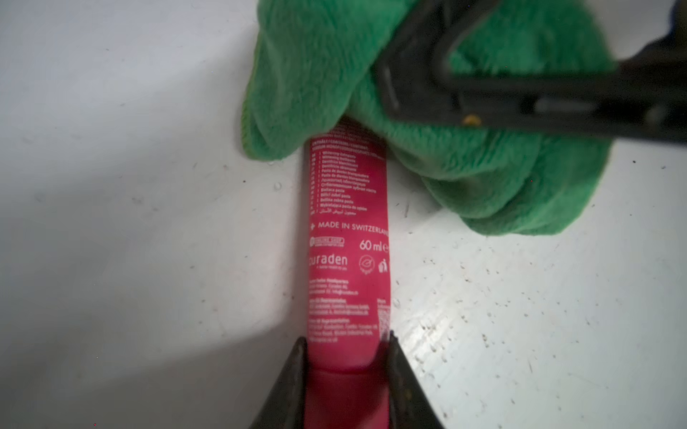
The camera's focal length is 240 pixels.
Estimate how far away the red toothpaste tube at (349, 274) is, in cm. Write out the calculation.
True span ≈ 3.2 cm
Edge pixels: (308, 274), (390, 274)
Span in pixels = 390 - 308 = 82 px
Depth = focal length * true span / span in pixels = 240 * 3.2 / 82 = 9.4 cm
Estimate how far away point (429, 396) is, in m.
0.103
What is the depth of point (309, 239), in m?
0.098
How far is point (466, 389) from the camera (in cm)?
10.7
